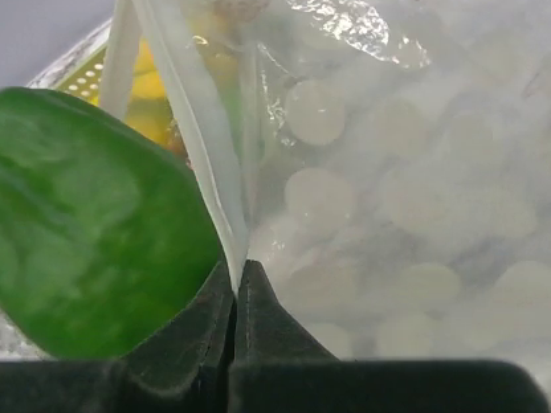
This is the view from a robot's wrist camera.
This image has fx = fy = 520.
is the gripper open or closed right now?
It looks closed, with the dark fingertips together at the plastic edge.
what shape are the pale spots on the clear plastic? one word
round
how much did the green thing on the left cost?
can't tell from a photo
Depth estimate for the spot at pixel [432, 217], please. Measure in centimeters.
approximately 34.6 cm
